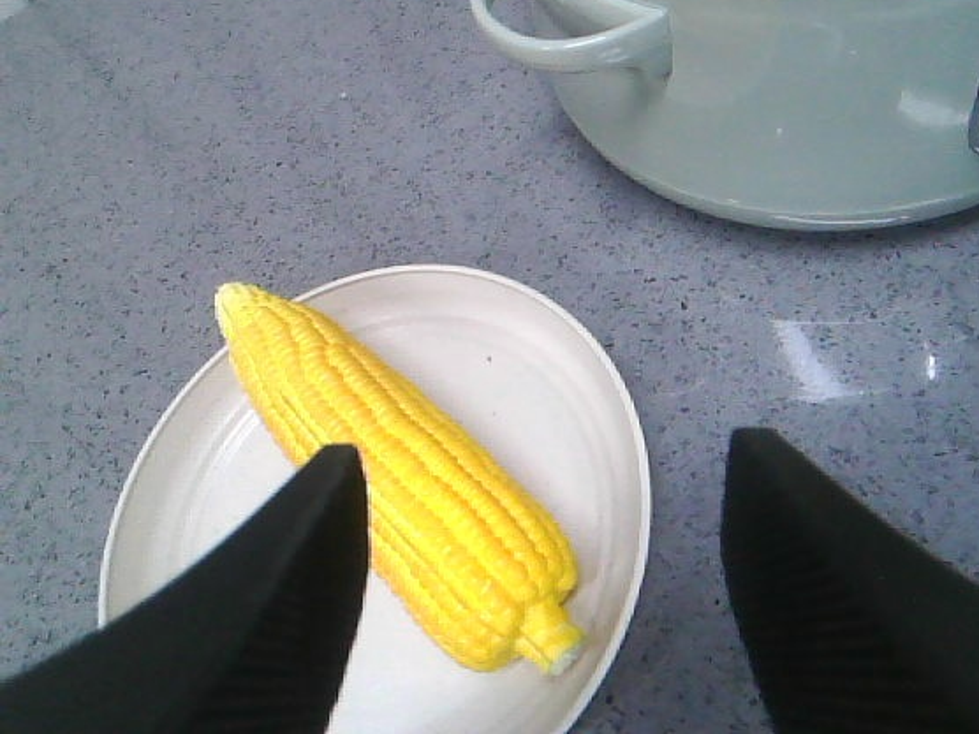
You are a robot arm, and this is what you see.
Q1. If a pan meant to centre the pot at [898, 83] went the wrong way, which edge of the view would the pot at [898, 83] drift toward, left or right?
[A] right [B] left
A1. [A] right

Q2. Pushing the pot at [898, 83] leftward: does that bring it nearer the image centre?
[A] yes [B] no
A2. [A] yes

